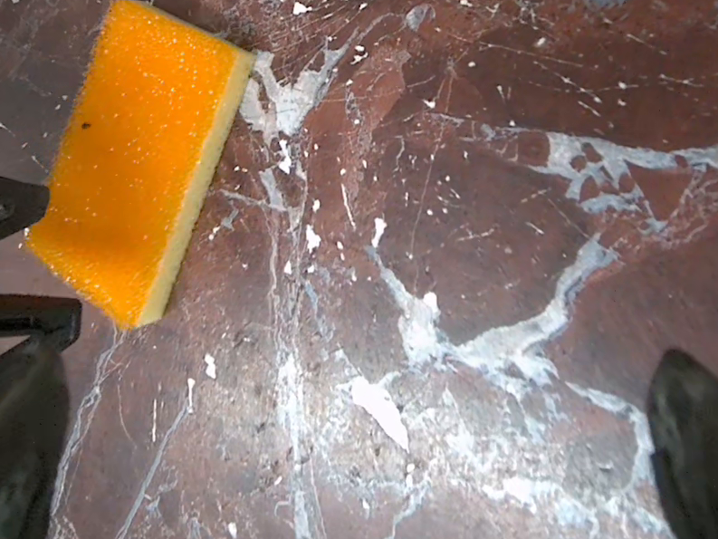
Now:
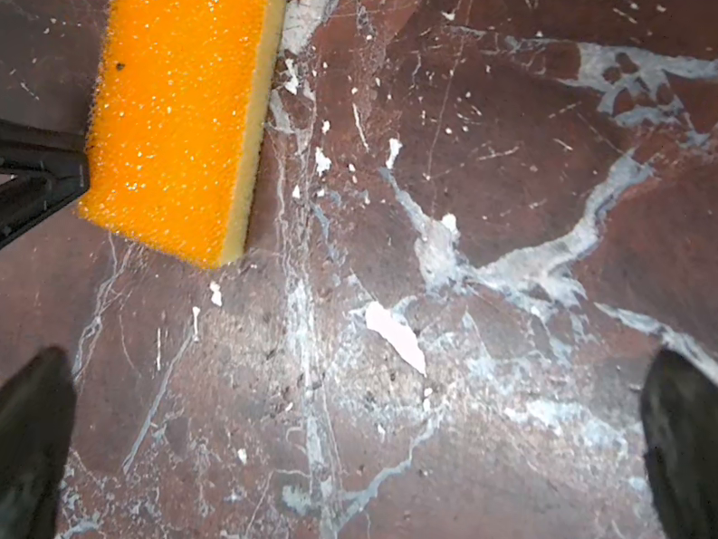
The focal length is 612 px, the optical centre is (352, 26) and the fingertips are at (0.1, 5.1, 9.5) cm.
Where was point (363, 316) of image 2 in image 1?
[349, 391]
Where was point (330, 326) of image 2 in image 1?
[318, 400]
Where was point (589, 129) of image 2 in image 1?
[558, 214]
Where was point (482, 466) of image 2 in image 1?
out of view
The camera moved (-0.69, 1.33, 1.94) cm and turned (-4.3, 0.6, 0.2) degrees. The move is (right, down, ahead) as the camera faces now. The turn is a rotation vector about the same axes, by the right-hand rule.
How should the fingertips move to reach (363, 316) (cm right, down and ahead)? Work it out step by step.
In image 1: (349, 391)
Lens distortion: small
Without the rotation = (349, 391) rotated by (4.3, -0.6, -0.2) degrees = (344, 331)
Shift in x = 344 − 363 = -19 px
Pixels from centre = 344 − 352 = -8 px
Depth = (focal length × move right − pixels from centre × move ahead) ÷ shift = (612 × (-0.69) − (-8) × 1.94) ÷ (-19) = (-422.28 − (-15.52)) ÷ (-19) = -406.76 ÷ (-19) = 21.4 cm
Right of the camera ≈ 0.4 cm
Down from the camera ≈ 9.5 cm
Offset = (right, down, depth) − fingertips = (0.4, 9.5, 21.4) − (0.1, 5.1, 9.5) = (0.3, 4.4, 11.9) cm
If I closed now, would that point be between the fingertips? no
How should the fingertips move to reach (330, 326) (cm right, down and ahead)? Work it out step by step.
In image 1: (318, 400)
Lens distortion: small, but non-square pixels can throw off triangulation
Estimated depth ≈ 22.3 cm
Right of the camera ≈ -0.8 cm
Down from the camera ≈ 10.2 cm
Offset = (right, down, depth) − fingertips = (-0.8, 10.2, 22.3) − (0.1, 5.1, 9.5) = (-0.9, 5.1, 12.8) cm
If I closed now, would that point be between the fingertips? no
